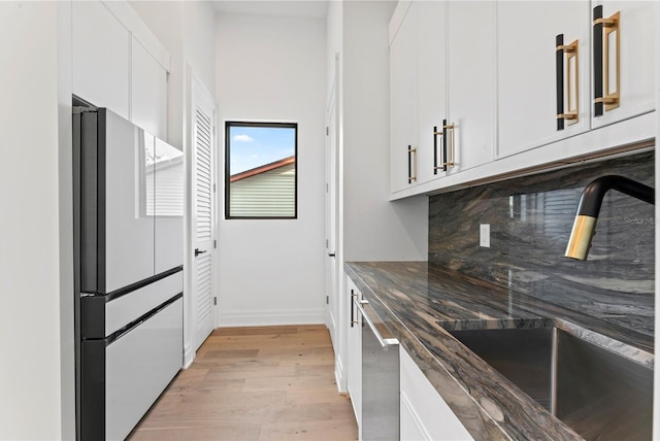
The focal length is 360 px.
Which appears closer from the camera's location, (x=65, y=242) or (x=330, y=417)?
(x=65, y=242)

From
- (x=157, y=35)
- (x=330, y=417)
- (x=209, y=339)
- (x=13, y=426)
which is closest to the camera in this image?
(x=13, y=426)

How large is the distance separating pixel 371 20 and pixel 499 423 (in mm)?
2264

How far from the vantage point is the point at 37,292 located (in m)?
1.44

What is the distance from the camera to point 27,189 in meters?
1.44

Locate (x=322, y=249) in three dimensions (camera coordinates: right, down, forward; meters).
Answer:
(-0.08, 0.31, 3.82)

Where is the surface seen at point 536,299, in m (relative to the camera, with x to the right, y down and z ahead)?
(0.69, 0.26, 1.20)

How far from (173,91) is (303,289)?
7.28 ft

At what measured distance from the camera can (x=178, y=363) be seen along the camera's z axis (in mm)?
2568

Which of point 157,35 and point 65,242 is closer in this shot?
point 65,242

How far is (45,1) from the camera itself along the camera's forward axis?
1.43 metres

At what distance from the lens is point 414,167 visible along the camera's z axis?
175 cm

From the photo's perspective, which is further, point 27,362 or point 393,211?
point 393,211

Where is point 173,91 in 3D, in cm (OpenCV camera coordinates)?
(-118, -98, 271)

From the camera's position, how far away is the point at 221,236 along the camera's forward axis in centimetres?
373

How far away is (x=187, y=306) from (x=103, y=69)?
1.68 metres

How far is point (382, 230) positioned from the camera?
2193mm

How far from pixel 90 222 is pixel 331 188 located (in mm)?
1975

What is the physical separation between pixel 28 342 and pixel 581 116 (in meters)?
1.96

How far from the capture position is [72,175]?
1.56m

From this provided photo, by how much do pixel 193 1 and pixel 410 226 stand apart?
2.46 m

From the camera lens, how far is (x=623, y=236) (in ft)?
2.93

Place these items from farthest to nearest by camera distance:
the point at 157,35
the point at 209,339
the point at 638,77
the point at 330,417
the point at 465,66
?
the point at 209,339
the point at 157,35
the point at 330,417
the point at 465,66
the point at 638,77
